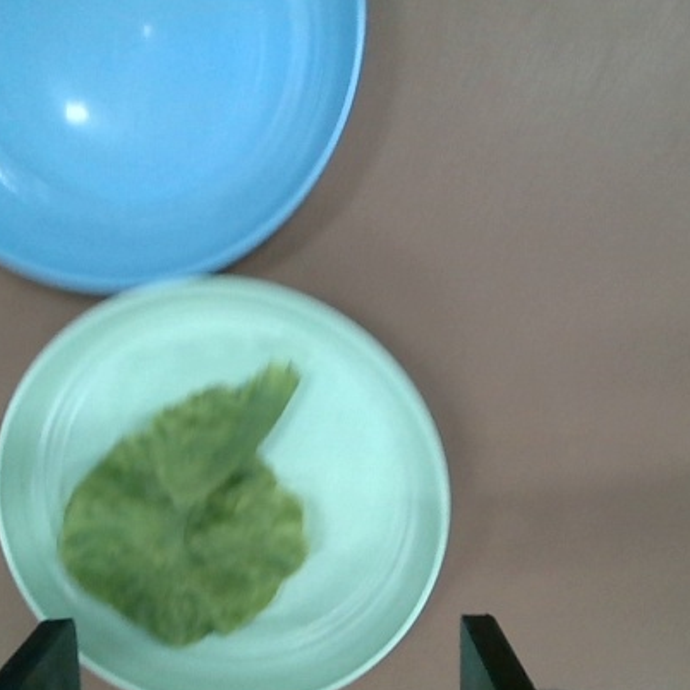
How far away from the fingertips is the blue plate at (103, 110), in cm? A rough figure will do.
Approximately 22 cm.
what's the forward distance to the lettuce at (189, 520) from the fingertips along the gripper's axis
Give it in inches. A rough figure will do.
Approximately 5 in.
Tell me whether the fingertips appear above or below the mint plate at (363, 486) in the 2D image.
Below.
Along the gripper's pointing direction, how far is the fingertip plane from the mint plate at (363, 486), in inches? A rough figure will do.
Approximately 5 in.
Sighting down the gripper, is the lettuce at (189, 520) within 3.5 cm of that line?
Nope.
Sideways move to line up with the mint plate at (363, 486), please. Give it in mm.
Right 33 mm.
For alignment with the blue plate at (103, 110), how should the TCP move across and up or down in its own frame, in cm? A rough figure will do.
Left 8 cm, then up 16 cm.
